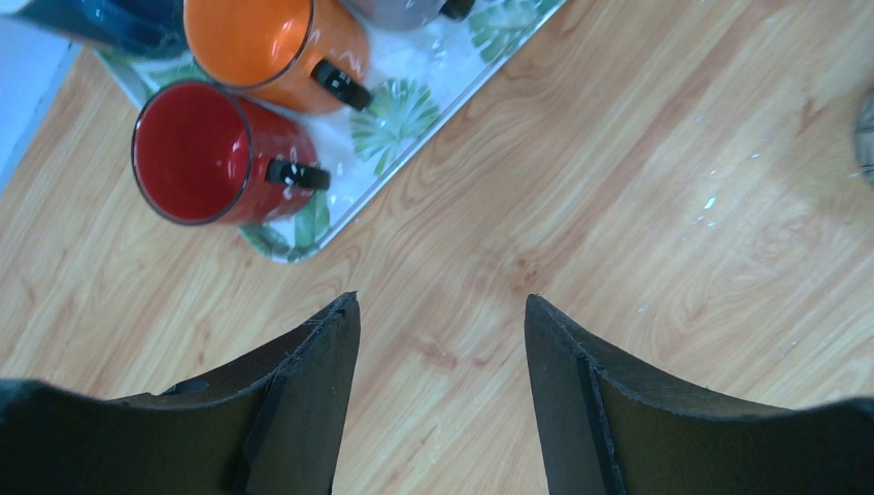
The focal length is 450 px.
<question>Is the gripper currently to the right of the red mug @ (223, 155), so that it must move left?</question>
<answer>Yes</answer>
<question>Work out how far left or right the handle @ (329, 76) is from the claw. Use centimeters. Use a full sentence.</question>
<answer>The side offset from the fingertips to the handle @ (329, 76) works out to 7 cm left.</answer>
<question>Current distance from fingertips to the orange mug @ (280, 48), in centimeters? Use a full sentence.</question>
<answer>Measured at the fingertips, my distance to the orange mug @ (280, 48) is 26 cm.</answer>
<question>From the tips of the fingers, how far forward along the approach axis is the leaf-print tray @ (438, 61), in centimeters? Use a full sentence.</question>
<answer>Ignoring sideways offset, the leaf-print tray @ (438, 61) is ahead of the fingertips along the tool axis by 22 cm.</answer>
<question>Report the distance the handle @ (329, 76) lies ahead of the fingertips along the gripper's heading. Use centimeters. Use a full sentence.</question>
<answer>Measured along the approach axis, the fingertips are short of the handle @ (329, 76) by 16 cm.</answer>
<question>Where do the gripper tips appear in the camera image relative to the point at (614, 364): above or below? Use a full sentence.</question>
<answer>The gripper tips appear above the point at (614, 364) in the camera image.</answer>
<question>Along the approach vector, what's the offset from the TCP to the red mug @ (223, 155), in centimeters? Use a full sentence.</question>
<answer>The axial distance from the jaws to the red mug @ (223, 155) is 19 cm.</answer>
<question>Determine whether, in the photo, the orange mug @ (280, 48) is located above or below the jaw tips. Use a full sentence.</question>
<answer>In the photo, the orange mug @ (280, 48) is above the jaw tips.</answer>
